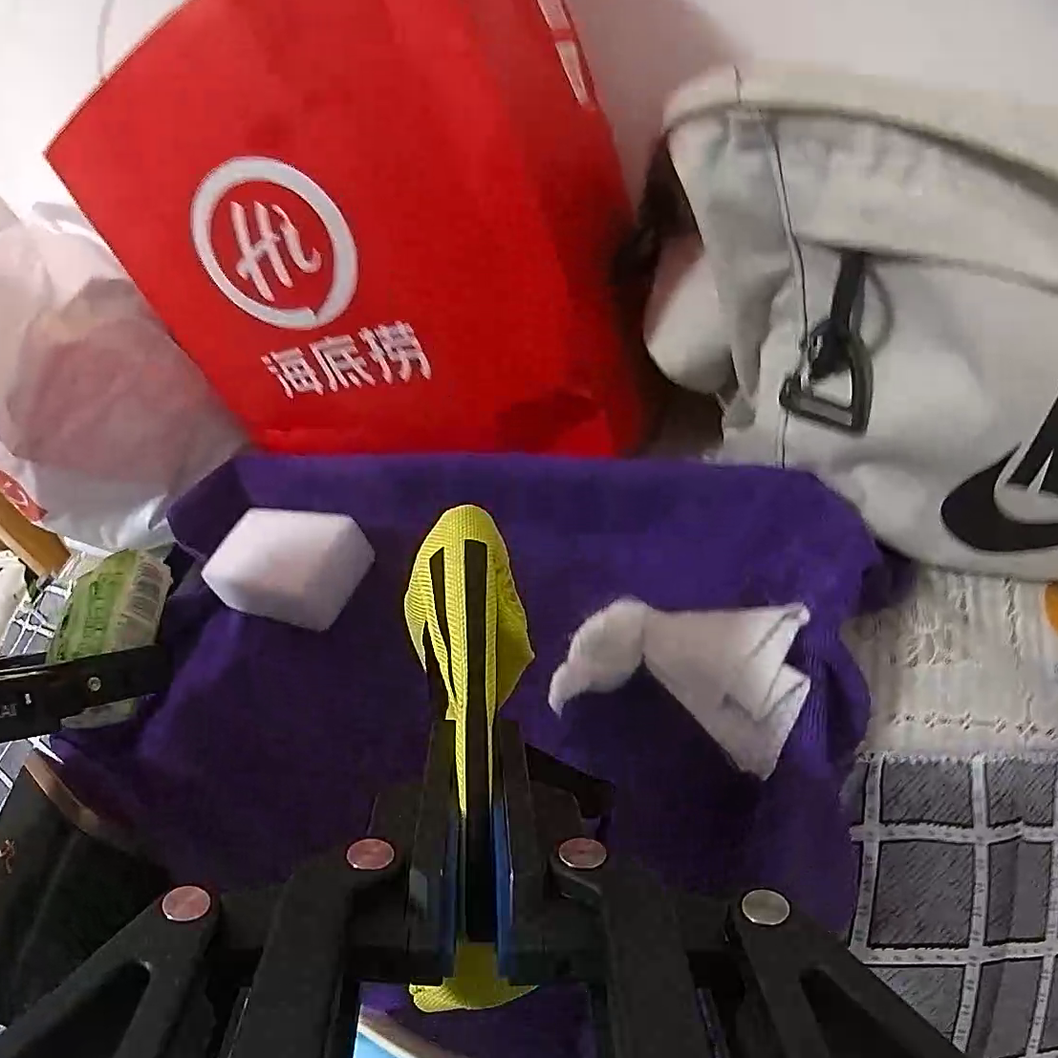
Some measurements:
Question: The foam block near <285, 564> would end up on which side, left or right, if the picture were turned through 180°?
Answer: right

Question: Which direction, right or left, would you tug the white cloth near <721, 663> to get it nearer the middle of the image?
Answer: left

